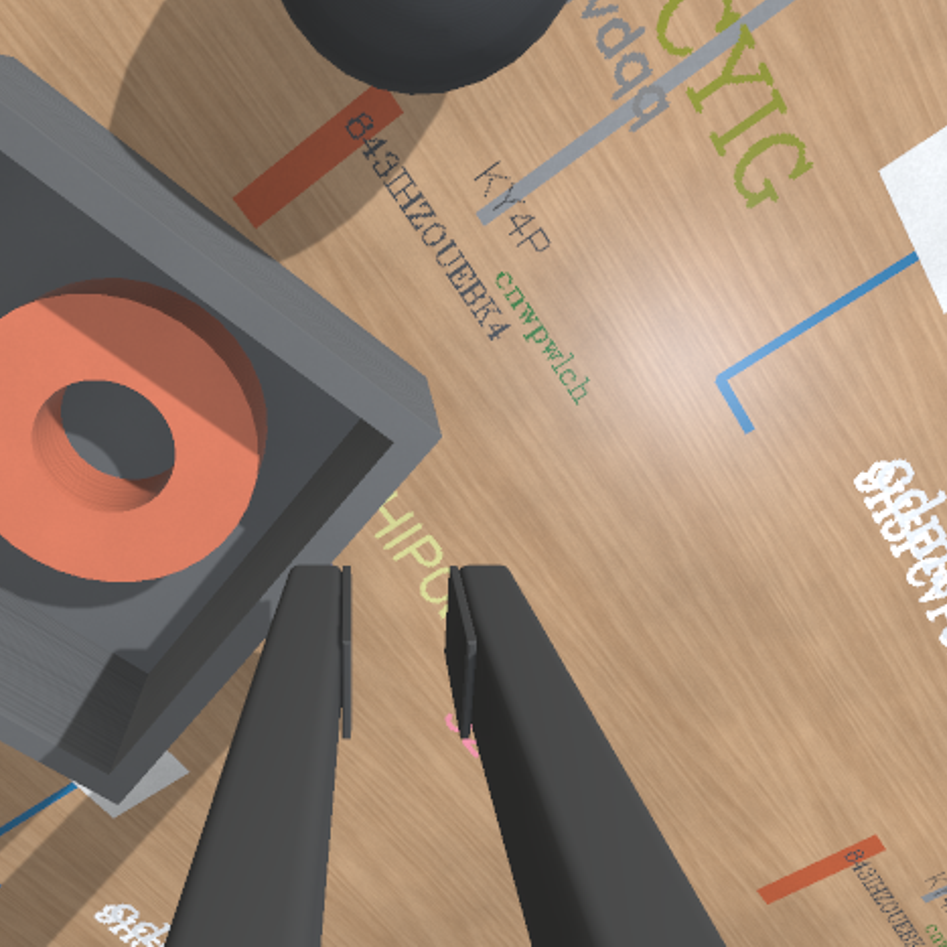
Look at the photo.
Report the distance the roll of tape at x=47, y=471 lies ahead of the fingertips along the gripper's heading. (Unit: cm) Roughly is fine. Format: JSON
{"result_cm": 4}
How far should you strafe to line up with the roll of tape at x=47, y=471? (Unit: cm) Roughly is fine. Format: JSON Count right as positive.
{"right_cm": -8}
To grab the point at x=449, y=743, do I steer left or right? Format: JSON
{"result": "right"}
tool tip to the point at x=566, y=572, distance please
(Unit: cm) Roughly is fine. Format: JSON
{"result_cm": 8}
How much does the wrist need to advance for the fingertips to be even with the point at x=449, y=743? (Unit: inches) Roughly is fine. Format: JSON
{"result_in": 2}
